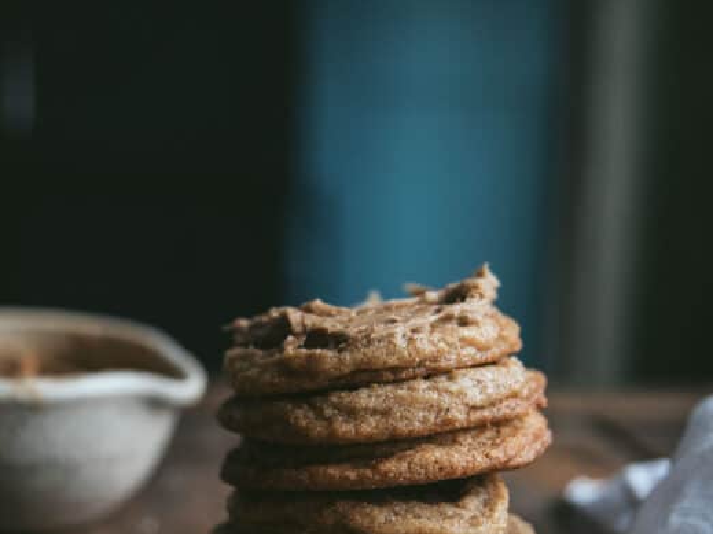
[request] Need to know how long the top cookie seen at (x=370, y=341) is before moving on.
[reply] ~6.9 cm
[request] How far away does the stack of cookies sit from the point where this was shot?
[reply] ~43.6 cm
